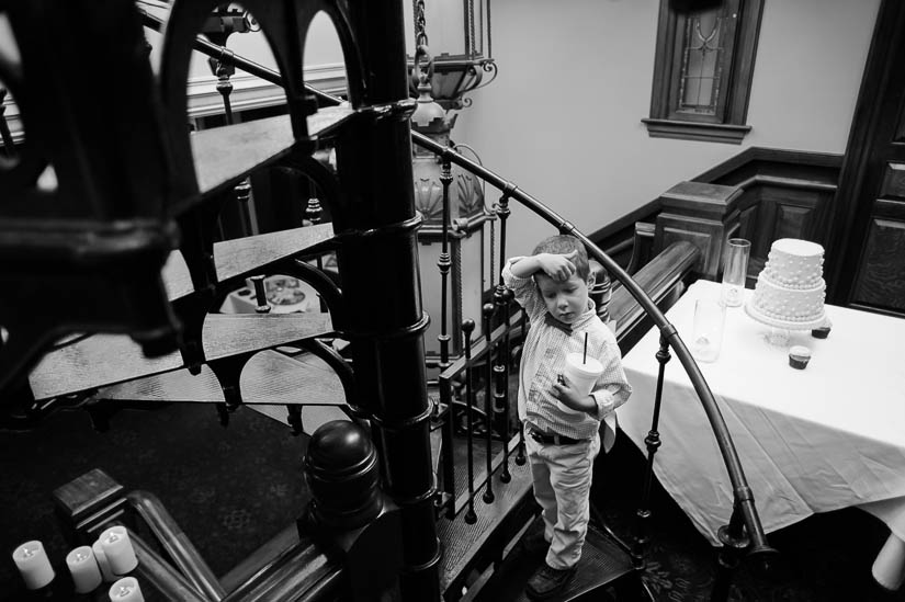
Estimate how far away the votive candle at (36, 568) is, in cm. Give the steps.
Endpoints: (23, 543), (43, 588)
True size ≈ 11.5 cm
Apparent size = √((43 − 23)² + (588 − 543)²) = 49 px
Focal length ≈ 590 px
Depth = focal length × true size / apparent size = 590 × 11.5 / 49 = 138.5 cm
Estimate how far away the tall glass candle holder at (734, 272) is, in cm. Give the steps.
Endpoints: (739, 238), (730, 307)
True size ≈ 27.3 cm
Apparent size = √((739 − 730)² + (307 − 238)²) = 70 px
Depth = focal length × true size / apparent size = 590 × 27.3 / 70 = 230.1 cm
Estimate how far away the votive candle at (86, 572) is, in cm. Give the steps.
Endpoints: (76, 547), (91, 592)
True size ≈ 10.4 cm
Apparent size = √((91 − 76)² + (592 − 547)²) = 47 px
Depth = focal length × true size / apparent size = 590 × 10.4 / 47 = 130.6 cm
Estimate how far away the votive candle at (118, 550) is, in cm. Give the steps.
Endpoints: (109, 527), (126, 574)
True size ≈ 11.1 cm
Apparent size = √((126 − 109)² + (574 − 527)²) = 50 px
Depth = focal length × true size / apparent size = 590 × 11.1 / 50 = 131.0 cm
